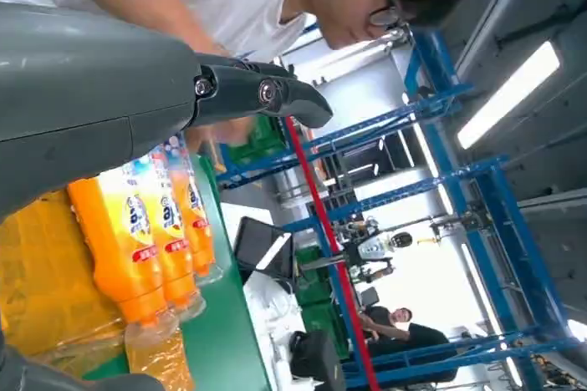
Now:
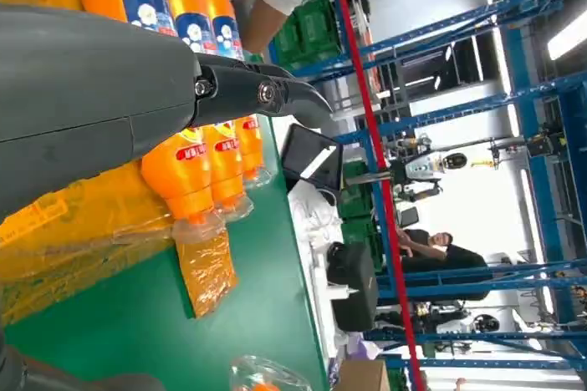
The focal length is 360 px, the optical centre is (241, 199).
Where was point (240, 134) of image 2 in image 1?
[190, 234]
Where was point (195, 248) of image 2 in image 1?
[147, 353]
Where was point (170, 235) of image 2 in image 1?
[121, 340]
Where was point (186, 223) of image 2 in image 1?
[138, 326]
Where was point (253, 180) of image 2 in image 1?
[206, 277]
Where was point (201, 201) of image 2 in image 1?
[153, 302]
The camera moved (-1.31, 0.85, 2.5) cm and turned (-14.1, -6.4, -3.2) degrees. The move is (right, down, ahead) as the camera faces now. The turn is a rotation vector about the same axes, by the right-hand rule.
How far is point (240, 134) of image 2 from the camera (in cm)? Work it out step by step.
Same point in image 1: (190, 234)
Lens distortion: small
With the camera's turn undone = (190, 234) rotated by (14.1, 6.4, 3.2) degrees = (231, 143)
Parallax in x = 231 - 240 = -9 px, too small to triangulate
Depth by eye ≈ 55.2 cm
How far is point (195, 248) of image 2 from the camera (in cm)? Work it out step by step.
Same point in image 1: (147, 353)
Lens distortion: small
With the camera's turn undone = (147, 353) rotated by (14.1, 6.4, 3.2) degrees = (189, 250)
Parallax in x = 189 - 195 = -6 px, too small to triangulate
Depth by eye ≈ 48.6 cm
